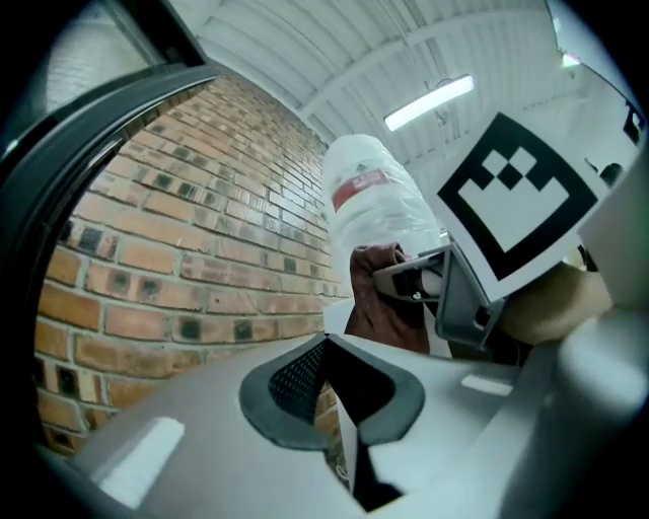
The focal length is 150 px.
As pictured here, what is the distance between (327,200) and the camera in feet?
1.38

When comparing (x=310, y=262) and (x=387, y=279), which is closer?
(x=387, y=279)

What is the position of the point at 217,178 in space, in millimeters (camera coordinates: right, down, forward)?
(-299, -230, 353)

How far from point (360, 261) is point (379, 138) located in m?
2.37

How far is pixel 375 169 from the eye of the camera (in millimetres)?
317

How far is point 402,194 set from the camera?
27.0 cm

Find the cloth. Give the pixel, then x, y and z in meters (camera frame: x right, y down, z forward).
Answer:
(380, 300), at (0.066, 0.047, 0.168)

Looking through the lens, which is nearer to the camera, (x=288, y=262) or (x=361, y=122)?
(x=288, y=262)

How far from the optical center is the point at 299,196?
0.63 meters

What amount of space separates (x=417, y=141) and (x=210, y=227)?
2754 mm

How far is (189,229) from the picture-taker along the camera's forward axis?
26.5 centimetres

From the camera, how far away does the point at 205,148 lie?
338 mm

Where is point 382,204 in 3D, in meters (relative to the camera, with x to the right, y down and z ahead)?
(0.113, -0.107, 0.271)

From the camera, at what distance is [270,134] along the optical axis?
63.5 centimetres

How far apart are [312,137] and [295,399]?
1571 millimetres

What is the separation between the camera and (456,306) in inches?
2.39

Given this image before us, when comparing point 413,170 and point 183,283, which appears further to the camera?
point 413,170

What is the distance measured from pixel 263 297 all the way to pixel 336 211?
0.28 metres
